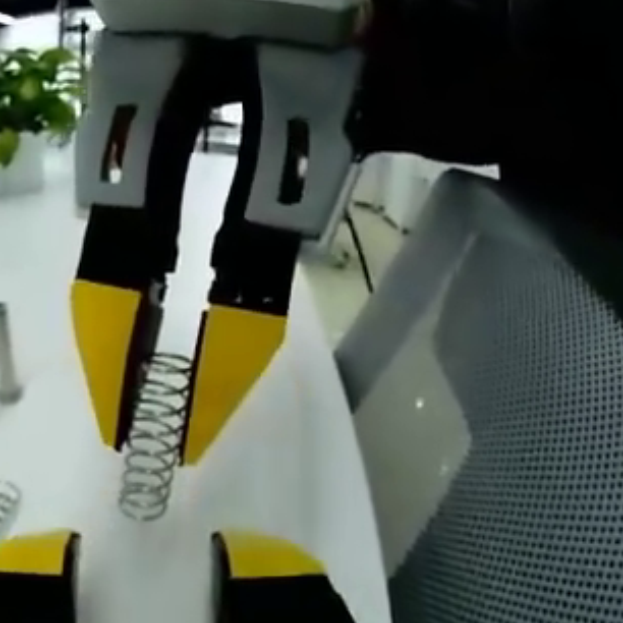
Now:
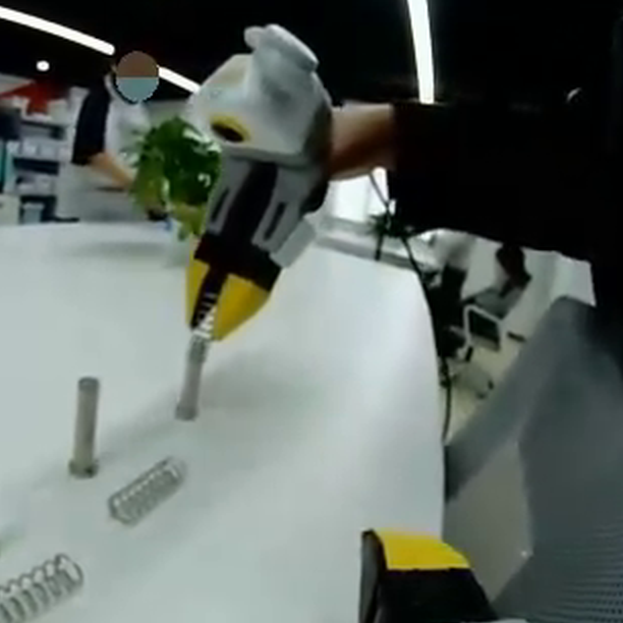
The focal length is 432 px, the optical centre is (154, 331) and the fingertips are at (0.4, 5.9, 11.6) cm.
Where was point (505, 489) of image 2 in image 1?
[426, 385]
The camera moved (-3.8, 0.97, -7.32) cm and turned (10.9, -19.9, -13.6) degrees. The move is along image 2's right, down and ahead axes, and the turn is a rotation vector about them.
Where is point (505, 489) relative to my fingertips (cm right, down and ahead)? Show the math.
In image 1: (426, 385)
Lens distortion: too large to triangulate
Depth ~ 21.3 cm
Right of the camera ~ 24.7 cm
Down from the camera ~ 11.1 cm
From the fingertips = (right, down, depth) - fingertips = (24.7, 11.1, 21.3) - (0.4, 5.9, 11.6) = (24.3, 5.2, 9.7) cm
Between the fingers? no
